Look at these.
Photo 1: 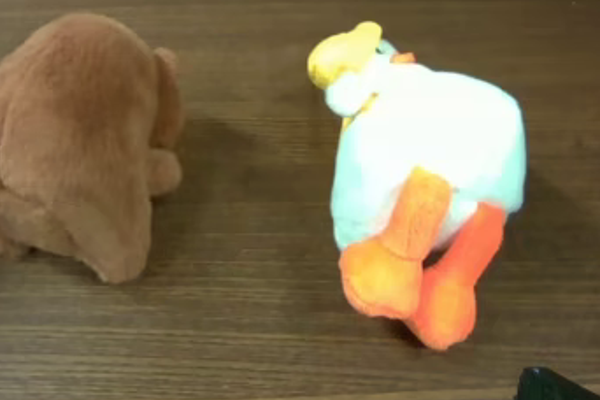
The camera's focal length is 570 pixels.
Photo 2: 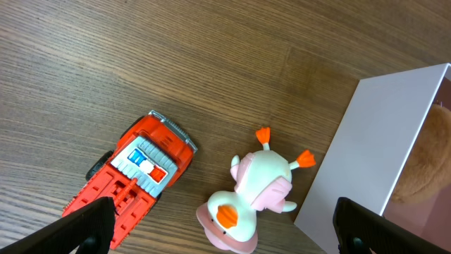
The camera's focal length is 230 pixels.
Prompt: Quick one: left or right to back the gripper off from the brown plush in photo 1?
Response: right

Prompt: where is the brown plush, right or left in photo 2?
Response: right

